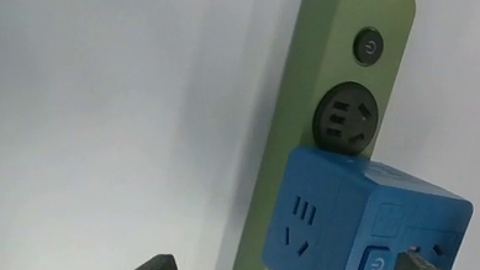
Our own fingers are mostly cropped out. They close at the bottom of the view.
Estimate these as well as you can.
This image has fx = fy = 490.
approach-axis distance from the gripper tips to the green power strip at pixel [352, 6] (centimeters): 11.3
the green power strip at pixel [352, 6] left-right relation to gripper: right
